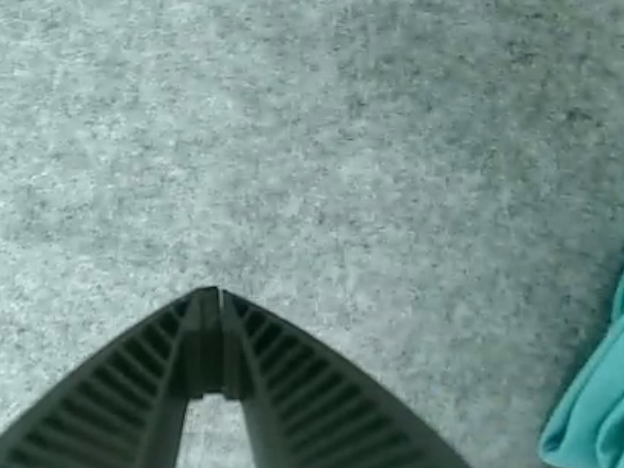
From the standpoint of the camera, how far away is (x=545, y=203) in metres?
0.236

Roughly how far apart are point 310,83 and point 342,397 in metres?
0.143

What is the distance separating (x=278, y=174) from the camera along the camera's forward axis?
228 mm

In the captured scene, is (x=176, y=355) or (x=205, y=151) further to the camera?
(x=205, y=151)

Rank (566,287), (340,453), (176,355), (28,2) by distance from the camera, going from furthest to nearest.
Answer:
1. (566,287)
2. (28,2)
3. (176,355)
4. (340,453)

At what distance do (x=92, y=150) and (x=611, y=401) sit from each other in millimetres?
188

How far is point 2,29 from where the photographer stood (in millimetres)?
216

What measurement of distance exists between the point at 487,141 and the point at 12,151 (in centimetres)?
15.8

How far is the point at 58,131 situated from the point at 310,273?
9.7cm

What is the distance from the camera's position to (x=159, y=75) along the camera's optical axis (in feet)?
0.724

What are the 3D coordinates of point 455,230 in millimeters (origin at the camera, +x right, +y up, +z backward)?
(48, 1, -235)

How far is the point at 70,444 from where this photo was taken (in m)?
0.090

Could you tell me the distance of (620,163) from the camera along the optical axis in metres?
0.235

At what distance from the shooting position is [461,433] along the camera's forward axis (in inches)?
9.74

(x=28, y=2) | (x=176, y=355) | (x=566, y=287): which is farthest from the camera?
(x=566, y=287)

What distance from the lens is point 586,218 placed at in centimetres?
23.7

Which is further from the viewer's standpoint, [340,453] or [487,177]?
[487,177]

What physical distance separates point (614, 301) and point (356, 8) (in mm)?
130

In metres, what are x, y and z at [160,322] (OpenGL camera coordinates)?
(-0.026, -0.015, -0.119)

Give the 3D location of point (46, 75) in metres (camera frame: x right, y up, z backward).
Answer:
(-0.087, 0.052, -0.219)

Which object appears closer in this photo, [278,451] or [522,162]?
[278,451]

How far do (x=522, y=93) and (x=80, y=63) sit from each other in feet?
0.478

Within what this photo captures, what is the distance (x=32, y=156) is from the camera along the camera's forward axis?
22.3 centimetres
